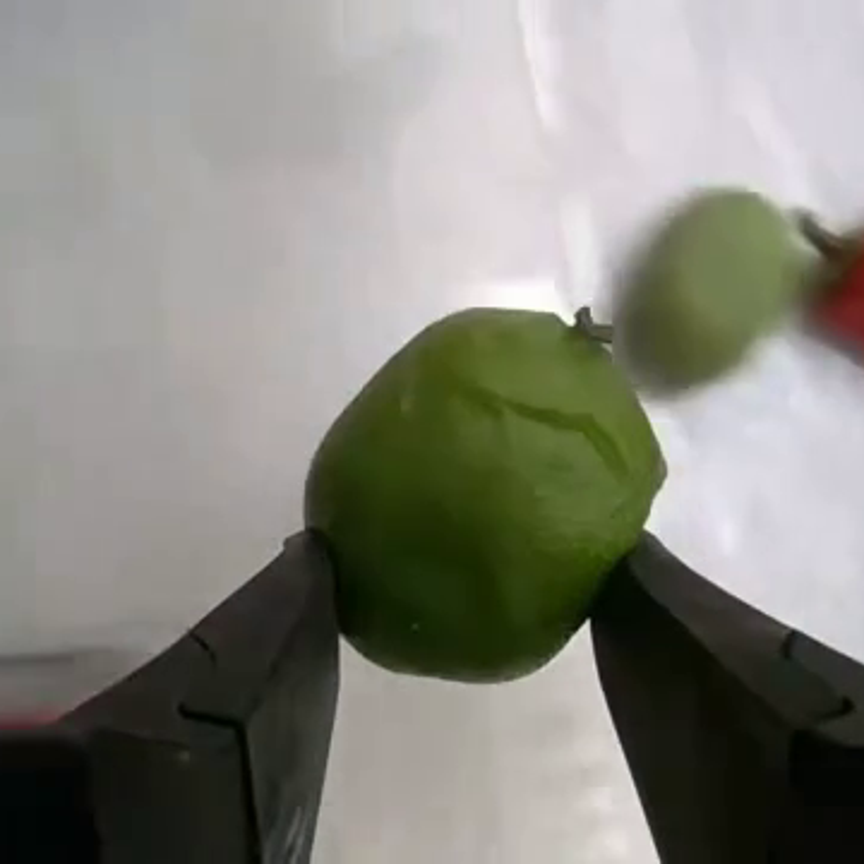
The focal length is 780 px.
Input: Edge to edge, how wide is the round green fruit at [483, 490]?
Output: approx. 52mm
